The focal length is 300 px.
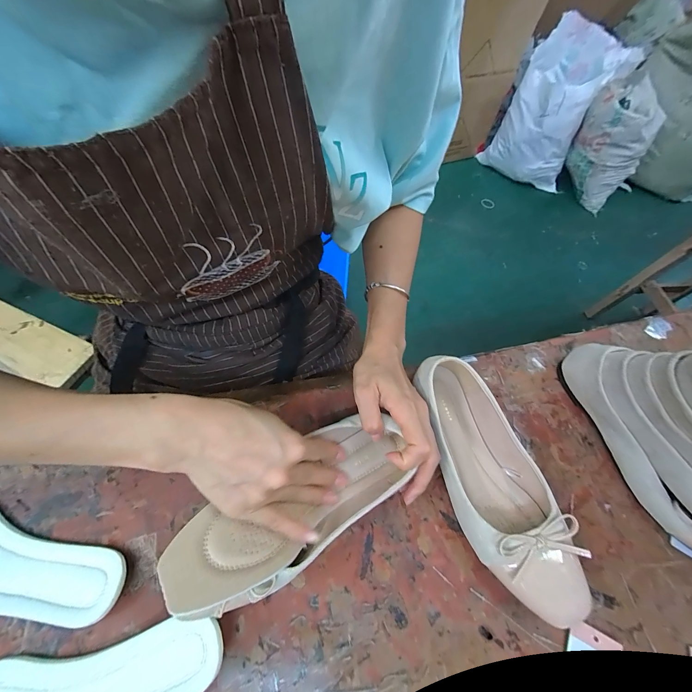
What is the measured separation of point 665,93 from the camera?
162.4 cm

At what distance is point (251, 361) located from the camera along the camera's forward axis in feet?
1.17

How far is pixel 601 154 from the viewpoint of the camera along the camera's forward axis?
1.58 metres

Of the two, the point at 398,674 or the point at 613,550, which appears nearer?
the point at 398,674

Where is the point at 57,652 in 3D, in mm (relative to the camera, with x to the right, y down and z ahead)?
(-224, 237, 235)

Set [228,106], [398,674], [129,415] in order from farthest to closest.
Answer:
[398,674] → [129,415] → [228,106]

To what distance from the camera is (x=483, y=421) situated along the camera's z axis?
1.037ft

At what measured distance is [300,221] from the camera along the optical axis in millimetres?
229

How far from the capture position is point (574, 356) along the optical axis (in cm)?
35.3

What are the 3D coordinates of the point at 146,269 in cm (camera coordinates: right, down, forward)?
(-11.8, -4.5, 18.0)

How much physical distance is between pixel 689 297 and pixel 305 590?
6.174 feet

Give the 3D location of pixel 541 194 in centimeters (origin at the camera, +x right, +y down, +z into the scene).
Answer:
(112.0, -87.1, 174.1)

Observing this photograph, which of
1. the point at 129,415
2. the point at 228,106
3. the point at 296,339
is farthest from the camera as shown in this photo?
the point at 296,339

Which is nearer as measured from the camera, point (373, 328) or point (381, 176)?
point (381, 176)

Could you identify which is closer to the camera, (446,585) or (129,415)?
(129,415)

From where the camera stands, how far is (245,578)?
0.717 feet

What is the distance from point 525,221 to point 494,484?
1902 millimetres

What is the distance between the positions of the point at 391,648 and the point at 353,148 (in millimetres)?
395

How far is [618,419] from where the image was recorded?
1.007 ft

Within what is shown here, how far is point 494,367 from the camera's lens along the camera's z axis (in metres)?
0.38

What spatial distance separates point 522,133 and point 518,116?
9.2cm

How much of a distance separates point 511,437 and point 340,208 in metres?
0.27

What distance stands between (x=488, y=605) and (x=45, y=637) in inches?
14.25
